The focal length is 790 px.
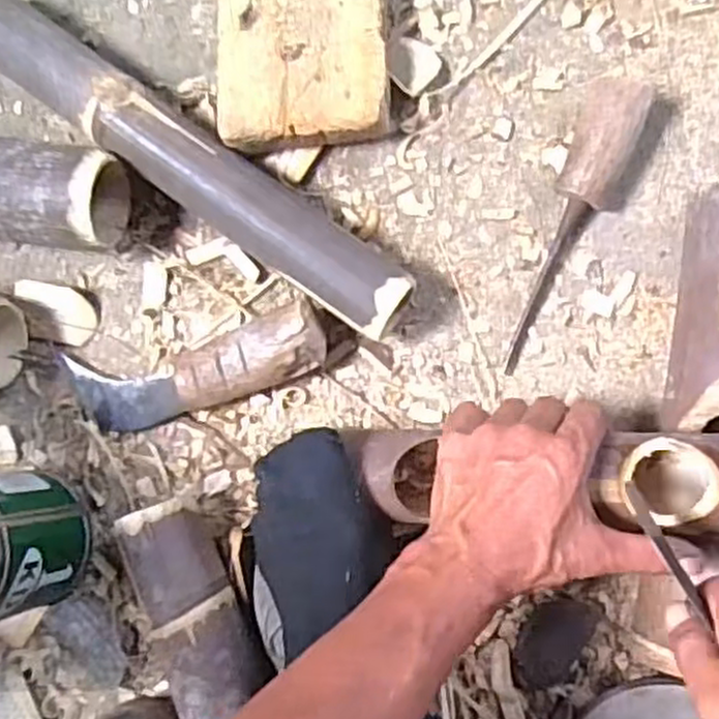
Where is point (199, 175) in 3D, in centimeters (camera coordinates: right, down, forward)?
(-10.6, -12.2, 52.7)

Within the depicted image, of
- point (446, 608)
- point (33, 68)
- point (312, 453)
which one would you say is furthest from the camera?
point (33, 68)

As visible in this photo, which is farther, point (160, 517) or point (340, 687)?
point (160, 517)

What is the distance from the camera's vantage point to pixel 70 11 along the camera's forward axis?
60.0 centimetres

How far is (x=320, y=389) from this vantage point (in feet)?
1.859

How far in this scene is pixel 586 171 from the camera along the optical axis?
0.512 metres

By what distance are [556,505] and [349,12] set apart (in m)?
0.345

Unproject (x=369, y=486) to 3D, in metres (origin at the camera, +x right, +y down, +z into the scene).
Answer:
(0.007, 0.080, 0.494)

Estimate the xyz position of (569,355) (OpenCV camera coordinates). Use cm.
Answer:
(14.7, -0.3, 54.9)

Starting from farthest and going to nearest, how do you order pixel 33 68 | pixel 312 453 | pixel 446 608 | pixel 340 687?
pixel 33 68, pixel 312 453, pixel 446 608, pixel 340 687

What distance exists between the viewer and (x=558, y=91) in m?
0.551

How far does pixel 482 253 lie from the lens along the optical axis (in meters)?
0.555

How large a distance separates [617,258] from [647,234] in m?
0.026

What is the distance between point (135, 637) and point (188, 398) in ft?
0.607

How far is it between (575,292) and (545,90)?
0.468ft

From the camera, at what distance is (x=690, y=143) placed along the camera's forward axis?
0.537m

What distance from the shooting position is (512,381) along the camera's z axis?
0.551m

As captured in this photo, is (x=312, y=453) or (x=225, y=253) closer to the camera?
(x=312, y=453)

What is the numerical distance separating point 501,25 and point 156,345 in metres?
0.336

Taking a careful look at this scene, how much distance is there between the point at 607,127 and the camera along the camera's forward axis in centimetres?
50.7

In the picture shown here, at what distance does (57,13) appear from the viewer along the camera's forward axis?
60.0cm

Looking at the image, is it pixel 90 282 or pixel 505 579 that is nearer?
pixel 505 579

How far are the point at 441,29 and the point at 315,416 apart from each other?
11.34 inches
